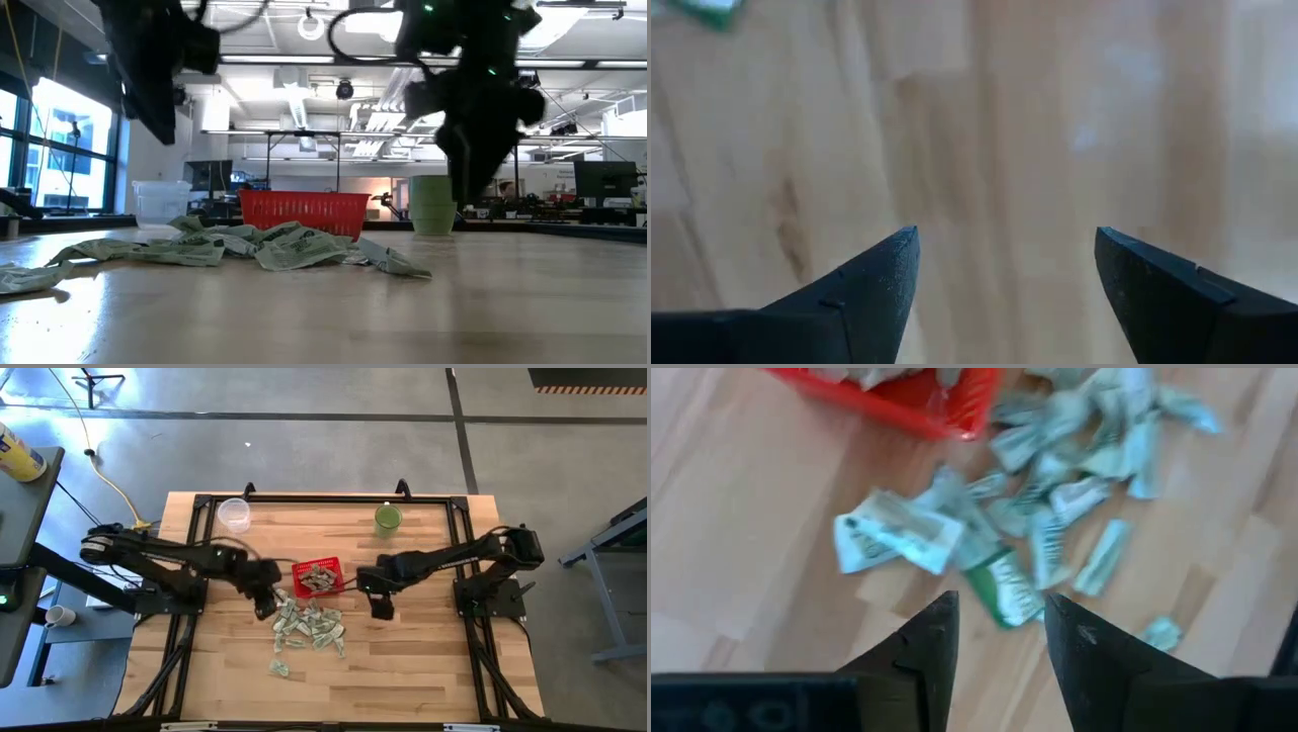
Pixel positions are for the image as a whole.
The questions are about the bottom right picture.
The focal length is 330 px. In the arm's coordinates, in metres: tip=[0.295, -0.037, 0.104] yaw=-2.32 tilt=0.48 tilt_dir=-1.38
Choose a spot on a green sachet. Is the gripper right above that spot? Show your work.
Green sachet: pixel (1004, 590)
Spot straight below the gripper: (944, 588)
Gap right in the picture ≈ 0.039 m
Gap up in the picture ≈ -0.002 m
Picture right, in the arm's axes = (cos(yaw), sin(yaw)) = (cos(-2.32), sin(-2.32)) = (-0.681, -0.732)
Picture up, in the arm's axes = (-sin(yaw), cos(yaw)) = (0.732, -0.681)
Move = gap right × picture right + gap up × picture up = 0.039 × (-0.681, -0.732) + (-0.002) × (0.732, -0.681) = (-0.028, -0.027) m
Target = tip + move = (0.295, -0.037) + (-0.028, -0.027) = (0.267, -0.064) m
Distance to move = √((-0.028)² + (-0.027)²) = 0.039 m
Lined up (within 0.02 m)? 0.039 ≥ 0.02, so no
